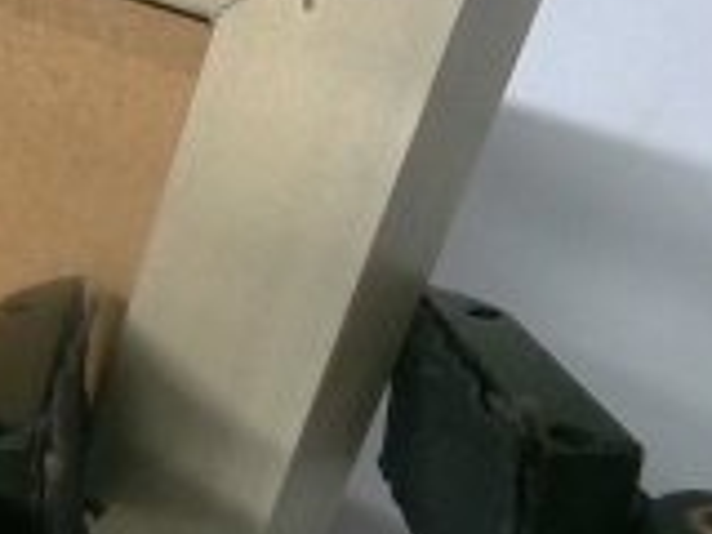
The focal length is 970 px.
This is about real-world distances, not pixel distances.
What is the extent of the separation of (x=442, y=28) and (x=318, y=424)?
36 millimetres

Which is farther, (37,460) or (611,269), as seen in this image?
(611,269)

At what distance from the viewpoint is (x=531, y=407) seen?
0.079 meters

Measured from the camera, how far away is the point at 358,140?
84 millimetres

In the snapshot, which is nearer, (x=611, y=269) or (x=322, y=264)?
(x=322, y=264)

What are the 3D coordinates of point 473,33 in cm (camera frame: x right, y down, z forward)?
(0.9, -1.9, 8.5)

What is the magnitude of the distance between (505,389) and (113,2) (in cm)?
5.3

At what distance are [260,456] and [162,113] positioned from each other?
0.035 meters

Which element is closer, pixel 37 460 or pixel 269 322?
pixel 37 460

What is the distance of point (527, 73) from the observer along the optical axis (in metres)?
0.223

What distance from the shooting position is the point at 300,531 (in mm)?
95

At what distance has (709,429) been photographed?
179mm

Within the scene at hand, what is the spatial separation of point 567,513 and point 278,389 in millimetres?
27

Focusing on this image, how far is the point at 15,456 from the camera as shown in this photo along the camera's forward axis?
2.63 inches

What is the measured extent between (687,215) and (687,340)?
0.026 m

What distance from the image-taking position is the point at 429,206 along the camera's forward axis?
90mm

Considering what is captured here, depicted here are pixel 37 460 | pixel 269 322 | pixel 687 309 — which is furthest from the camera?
pixel 687 309

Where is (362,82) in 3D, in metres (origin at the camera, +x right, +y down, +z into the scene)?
(0.000, -0.015, 0.083)

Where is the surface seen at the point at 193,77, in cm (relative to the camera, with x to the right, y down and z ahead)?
(-1.6, -1.8, 9.3)

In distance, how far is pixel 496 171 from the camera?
8.34 inches

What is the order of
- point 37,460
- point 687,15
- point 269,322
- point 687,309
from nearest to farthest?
1. point 37,460
2. point 269,322
3. point 687,309
4. point 687,15

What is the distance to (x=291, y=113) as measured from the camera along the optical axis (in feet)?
0.281

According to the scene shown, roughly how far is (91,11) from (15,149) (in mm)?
19
